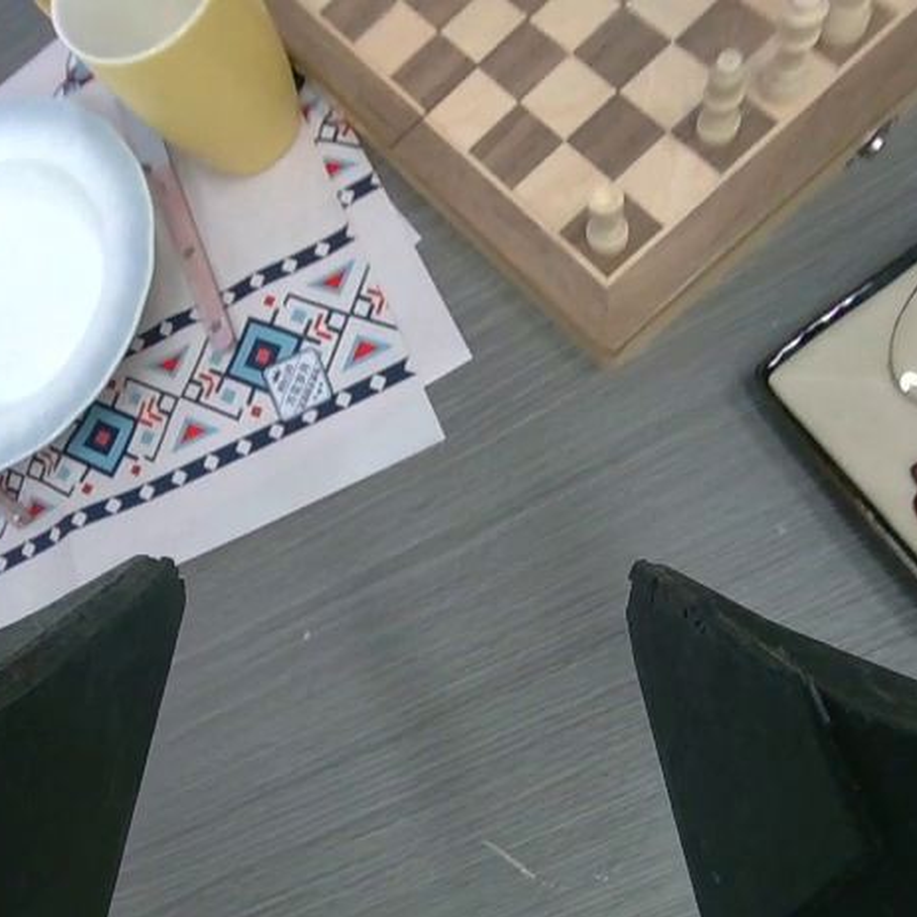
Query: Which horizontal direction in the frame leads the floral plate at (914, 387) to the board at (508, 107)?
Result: left
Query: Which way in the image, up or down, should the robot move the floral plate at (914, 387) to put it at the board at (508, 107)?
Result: up
